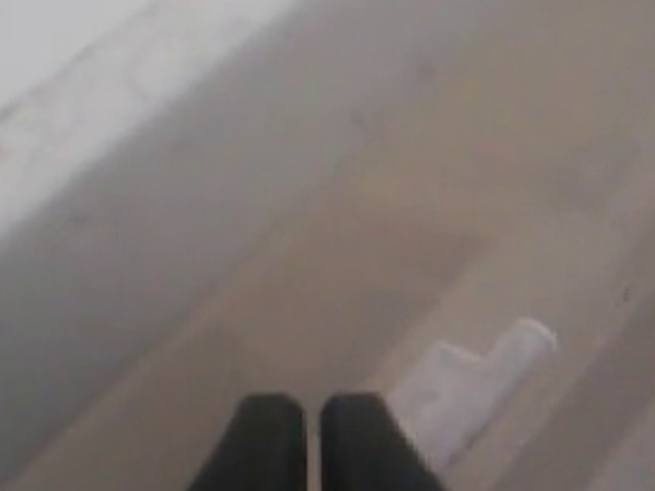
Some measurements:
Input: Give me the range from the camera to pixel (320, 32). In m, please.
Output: 0.111 m
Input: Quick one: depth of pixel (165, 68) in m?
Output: 0.106 m
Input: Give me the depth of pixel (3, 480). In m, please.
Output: 0.096 m
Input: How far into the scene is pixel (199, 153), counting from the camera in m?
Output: 0.104 m
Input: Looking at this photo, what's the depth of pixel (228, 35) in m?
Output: 0.108 m
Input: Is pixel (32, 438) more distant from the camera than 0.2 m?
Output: no
